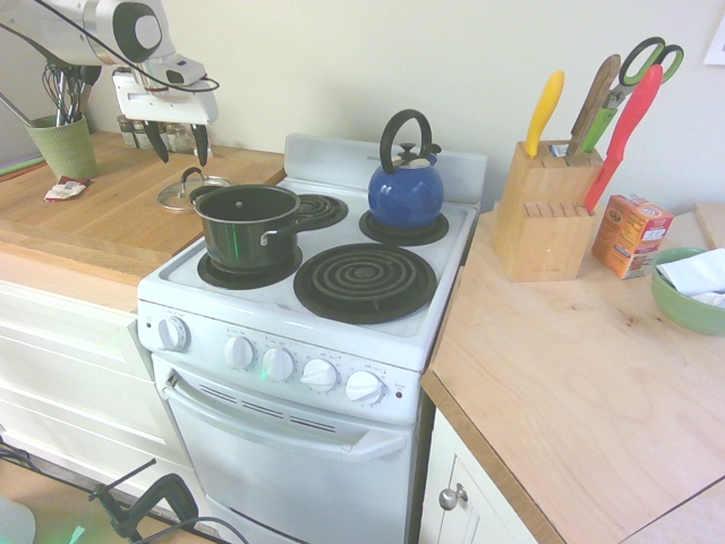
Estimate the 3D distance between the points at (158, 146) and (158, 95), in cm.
11.7
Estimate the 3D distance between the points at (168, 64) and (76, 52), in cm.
14.6
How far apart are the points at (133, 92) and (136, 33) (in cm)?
19.3
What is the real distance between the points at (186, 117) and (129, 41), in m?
0.18
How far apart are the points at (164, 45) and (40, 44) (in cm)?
18.6
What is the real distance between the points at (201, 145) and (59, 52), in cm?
26.8
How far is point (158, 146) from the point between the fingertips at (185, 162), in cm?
6.0
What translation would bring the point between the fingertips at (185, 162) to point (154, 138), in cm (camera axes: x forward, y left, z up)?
-3.2, 5.1, 4.1
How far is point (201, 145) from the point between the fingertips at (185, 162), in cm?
7.3
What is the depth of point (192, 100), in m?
0.84
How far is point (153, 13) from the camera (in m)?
0.72
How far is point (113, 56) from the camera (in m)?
0.70
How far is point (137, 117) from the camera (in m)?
0.89
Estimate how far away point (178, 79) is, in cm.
80.0
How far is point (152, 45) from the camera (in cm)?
72.7
